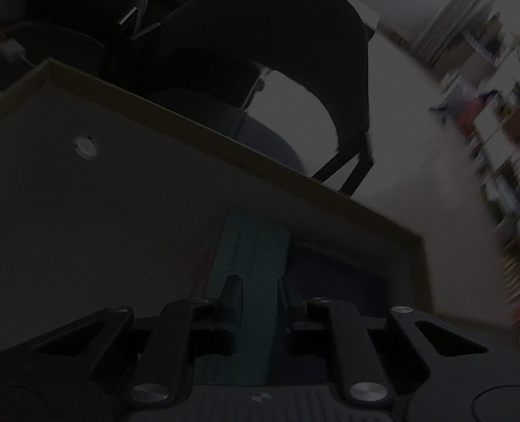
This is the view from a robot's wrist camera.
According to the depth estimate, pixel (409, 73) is 3.38 m from the camera.
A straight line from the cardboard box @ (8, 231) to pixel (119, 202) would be 0.08 m long.
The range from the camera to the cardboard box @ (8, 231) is 0.19 m.
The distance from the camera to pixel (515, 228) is 2.00 m.
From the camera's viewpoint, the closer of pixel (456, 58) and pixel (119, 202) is pixel (119, 202).
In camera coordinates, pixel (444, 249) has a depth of 1.77 m.
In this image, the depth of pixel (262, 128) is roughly 0.91 m.
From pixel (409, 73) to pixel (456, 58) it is 0.89 m.
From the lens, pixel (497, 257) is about 1.99 m away.
